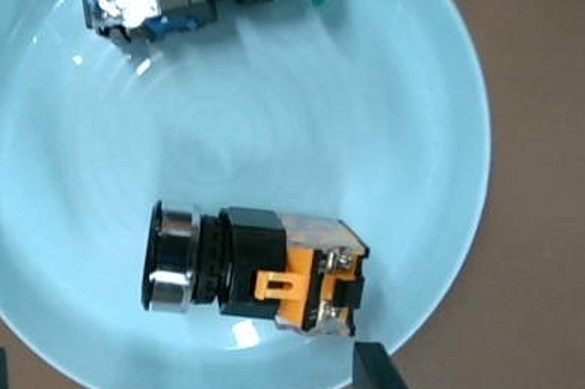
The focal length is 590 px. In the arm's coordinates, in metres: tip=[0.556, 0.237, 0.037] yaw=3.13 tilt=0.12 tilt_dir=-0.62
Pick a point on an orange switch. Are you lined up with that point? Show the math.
Orange switch: pixel (254, 272)
Where the gripper would land: (203, 308)
Error right in the picture ~ 0.020 m
Error up in the picture ~ 0.021 m
Picture right, in the arm's axes = (cos(yaw), sin(yaw)) = (cos(3.13), sin(3.13)) = (-1.000, 0.012)
Picture up, in the arm's axes = (-sin(yaw), cos(yaw)) = (-0.012, -1.000)
Move = error right * picture right + error up * picture up = 0.020 * (-1.000, 0.012) + 0.021 * (-0.012, -1.000) = (-0.020, -0.021) m
New position = tip + move = (0.556, 0.237) + (-0.020, -0.021) = (0.536, 0.216) m
Length of the move = sqrt((-0.020)**2 + (-0.021)**2) = 0.029 m
Lined up (within 0.02 m)? 0.029 >= 0.02, so no
